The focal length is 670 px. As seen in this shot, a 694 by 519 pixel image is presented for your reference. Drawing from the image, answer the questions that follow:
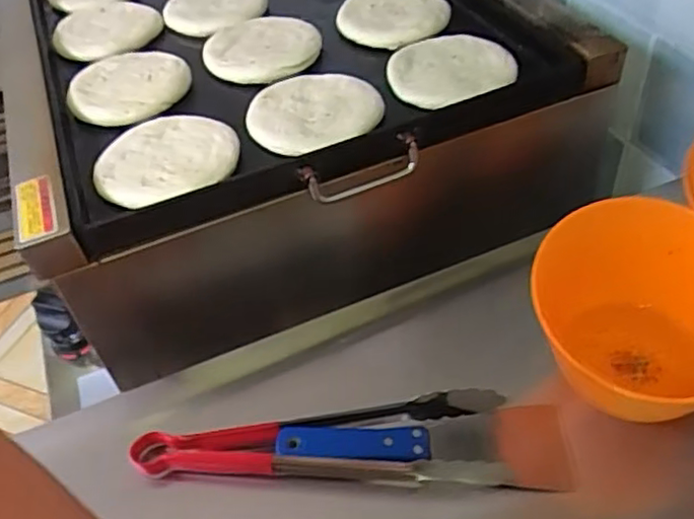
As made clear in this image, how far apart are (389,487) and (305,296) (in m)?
0.210

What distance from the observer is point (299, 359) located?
728mm

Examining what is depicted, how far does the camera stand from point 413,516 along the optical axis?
0.652 meters

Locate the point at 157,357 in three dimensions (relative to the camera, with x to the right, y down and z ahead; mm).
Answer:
(-182, 94, 640)

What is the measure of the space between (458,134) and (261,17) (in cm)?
32.7

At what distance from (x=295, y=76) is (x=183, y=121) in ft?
0.432

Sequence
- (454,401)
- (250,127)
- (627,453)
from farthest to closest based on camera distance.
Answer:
(250,127), (627,453), (454,401)

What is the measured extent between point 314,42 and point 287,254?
0.863ft

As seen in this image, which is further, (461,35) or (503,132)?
(461,35)

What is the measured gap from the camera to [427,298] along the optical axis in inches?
28.36

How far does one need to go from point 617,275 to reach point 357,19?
42.4cm

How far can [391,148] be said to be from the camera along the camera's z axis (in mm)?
607

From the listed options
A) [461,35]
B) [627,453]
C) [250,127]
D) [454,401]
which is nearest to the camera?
[454,401]

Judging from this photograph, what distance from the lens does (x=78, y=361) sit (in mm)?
752

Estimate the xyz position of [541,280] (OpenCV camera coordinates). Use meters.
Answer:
(0.162, 0.017, 0.555)

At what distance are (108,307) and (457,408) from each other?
12.58 inches

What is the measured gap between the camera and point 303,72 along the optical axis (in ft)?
2.372

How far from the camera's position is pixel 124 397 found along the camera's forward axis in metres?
0.593

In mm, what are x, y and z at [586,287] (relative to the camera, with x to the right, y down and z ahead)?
(198, 23, 549)

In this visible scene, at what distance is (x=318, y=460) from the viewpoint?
496 millimetres

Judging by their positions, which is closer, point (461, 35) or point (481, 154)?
point (481, 154)

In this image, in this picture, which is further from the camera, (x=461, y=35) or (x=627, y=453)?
(x=461, y=35)

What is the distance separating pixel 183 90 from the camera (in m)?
0.717
